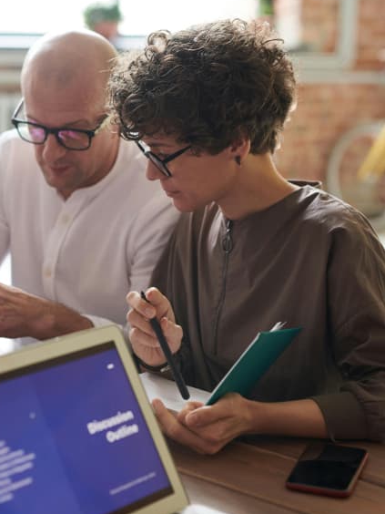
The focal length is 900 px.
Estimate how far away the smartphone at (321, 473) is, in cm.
121.8
